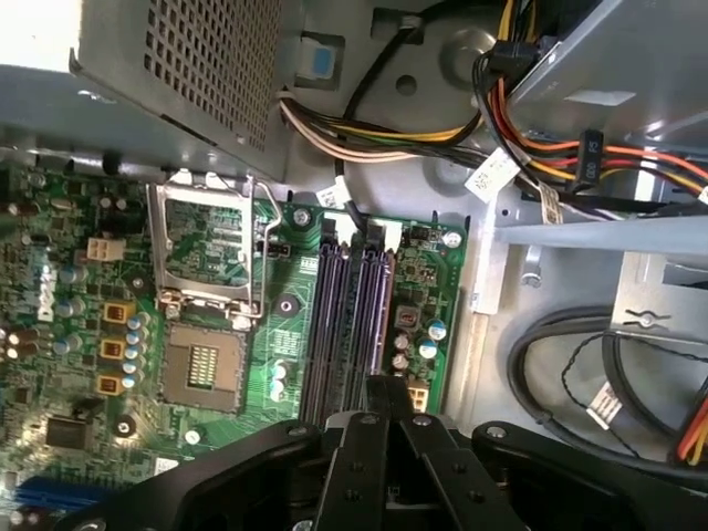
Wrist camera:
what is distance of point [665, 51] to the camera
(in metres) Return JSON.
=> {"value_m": 0.108}
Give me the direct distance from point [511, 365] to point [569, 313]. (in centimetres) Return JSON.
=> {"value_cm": 3.8}
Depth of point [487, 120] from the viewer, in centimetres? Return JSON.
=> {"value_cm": 15.7}
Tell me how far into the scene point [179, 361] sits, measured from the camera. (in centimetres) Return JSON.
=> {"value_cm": 21.6}
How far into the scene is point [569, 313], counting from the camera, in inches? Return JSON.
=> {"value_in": 8.4}
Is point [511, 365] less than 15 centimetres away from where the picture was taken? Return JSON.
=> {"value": false}
